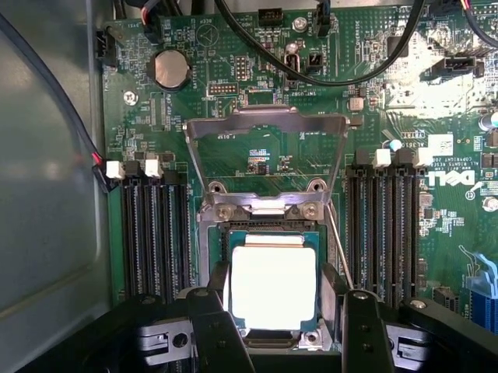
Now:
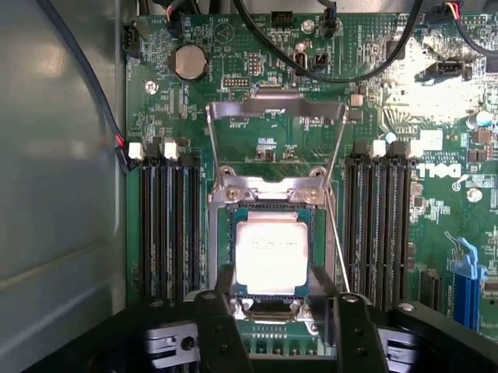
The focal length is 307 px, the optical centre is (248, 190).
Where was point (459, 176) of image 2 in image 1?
[473, 183]
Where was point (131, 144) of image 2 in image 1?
[108, 162]
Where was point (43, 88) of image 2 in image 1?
out of view
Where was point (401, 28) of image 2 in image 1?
[403, 22]
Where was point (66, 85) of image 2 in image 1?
[26, 102]
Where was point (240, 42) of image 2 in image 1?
[226, 44]
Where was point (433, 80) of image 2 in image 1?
[441, 78]
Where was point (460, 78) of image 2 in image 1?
[471, 75]
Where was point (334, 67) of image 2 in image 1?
[330, 69]
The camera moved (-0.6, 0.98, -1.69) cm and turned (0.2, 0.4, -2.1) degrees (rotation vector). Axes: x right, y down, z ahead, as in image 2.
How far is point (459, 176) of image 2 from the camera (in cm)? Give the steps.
Same point in image 1: (473, 183)
Lens distortion: small
Corrected for the turn = (473, 183) rotated by (-0.2, -0.4, 2.1) degrees = (470, 192)
Parallax in y = 192 − 176 = 16 px
Pixels from centre = 192 − 190 = 2 px
Depth = (focal length × move down − pixels from centre × move ahead) / parallax = (307 × 0.98 − 2 × (-1.69)) / 16 = (300.86 − (-3.38)) / 16 = 304.24 / 16 = 19.0 cm
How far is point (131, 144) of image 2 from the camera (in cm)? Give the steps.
Same point in image 1: (108, 162)
Lens distortion: small
Corrected for the turn = (108, 162) rotated by (-0.2, -0.4, 2.1) degrees = (107, 158)
Parallax in x = 107 − 131 = -24 px
Pixels from centre = 107 − 248 = -141 px
Depth = (focal length × move right − pixels from centre × move ahead) / parallax = (307 × (-0.6) − (-141) × (-1.69)) / (-24) = (-184.2 − 238.29) / (-24) = -422.49 / (-24) = 17.6 cm
